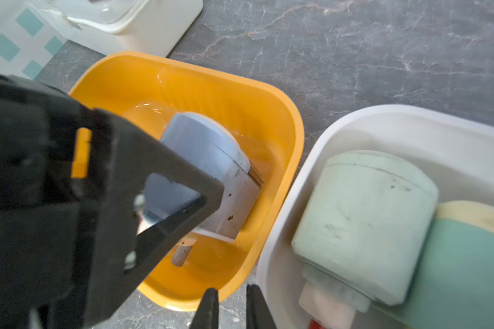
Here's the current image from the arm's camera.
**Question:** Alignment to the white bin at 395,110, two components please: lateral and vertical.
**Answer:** Right 4.3 inches and up 2.4 inches

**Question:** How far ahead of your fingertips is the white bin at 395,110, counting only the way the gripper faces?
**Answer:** 3.5 inches

